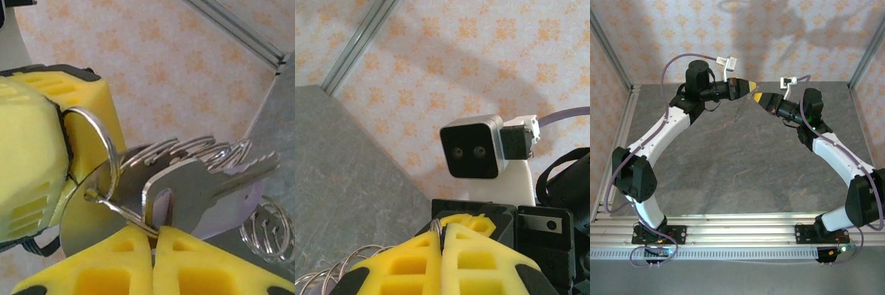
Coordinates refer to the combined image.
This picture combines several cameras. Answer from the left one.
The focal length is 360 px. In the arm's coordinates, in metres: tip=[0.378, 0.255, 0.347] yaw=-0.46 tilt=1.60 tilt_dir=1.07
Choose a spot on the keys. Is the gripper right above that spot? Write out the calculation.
Keys: at (194, 188)
Spot straight below the gripper: (157, 246)
Gap right in the image ~ 0.013 m
Gap up in the image ~ 0.012 m
Image right, in the arm's axes = (cos(yaw), sin(yaw)) = (cos(-0.46), sin(-0.46)) = (0.896, -0.444)
Image up, in the arm's axes = (-sin(yaw), cos(yaw)) = (0.444, 0.896)
Move = gap right * image right + gap up * image up = 0.013 * (0.896, -0.444) + 0.012 * (0.444, 0.896) = (0.017, 0.005) m
New position = tip + move = (0.378, 0.255) + (0.017, 0.005) = (0.395, 0.260) m
Length of the move = sqrt(0.017**2 + 0.005**2) = 0.018 m
Lined up (within 0.02 m)? 0.018 < 0.02, so yes
